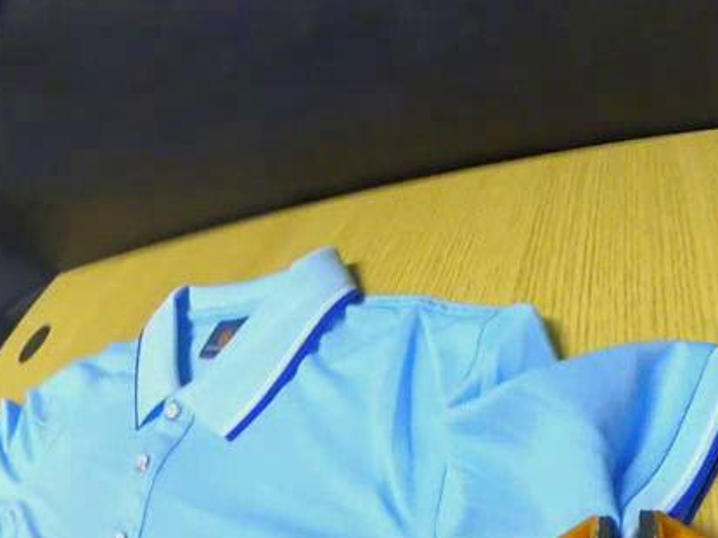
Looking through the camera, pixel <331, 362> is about 0.266 m away.
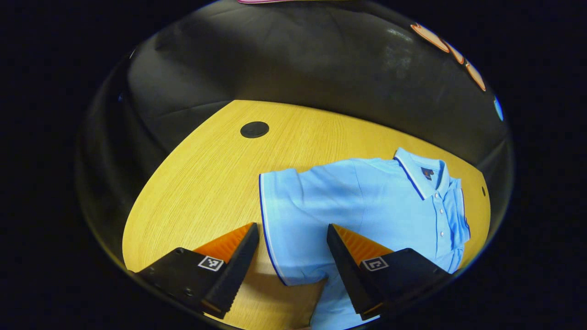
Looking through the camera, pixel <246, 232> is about 0.119 m away.
